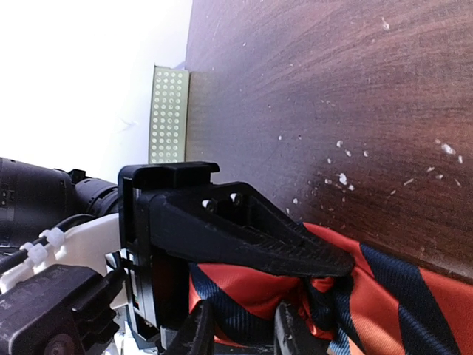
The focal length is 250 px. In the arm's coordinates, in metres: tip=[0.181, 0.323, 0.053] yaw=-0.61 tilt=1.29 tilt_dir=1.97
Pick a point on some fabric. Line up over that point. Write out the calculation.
Fabric: pixel (393, 307)
Spot straight below the gripper: (244, 310)
Gap right in the picture ≈ 0.044 m
Gap up in the picture ≈ 0.008 m
Picture right, in the arm's axes = (cos(yaw), sin(yaw)) = (cos(-0.61), sin(-0.61)) = (0.820, -0.573)
Picture up, in the arm's axes = (-sin(yaw), cos(yaw)) = (0.573, 0.820)
Move = gap right · picture right + gap up · picture up = 0.044 · (0.820, -0.573) + 0.008 · (0.573, 0.820) = (0.041, -0.019) m
Target = tip + move = (0.181, 0.323) + (0.041, -0.019) = (0.222, 0.304) m
Length of the move = √(0.041² + (-0.019)²) = 0.045 m
Lined up to begin with (within 0.02 m)? 0.045 ≥ 0.02, so no
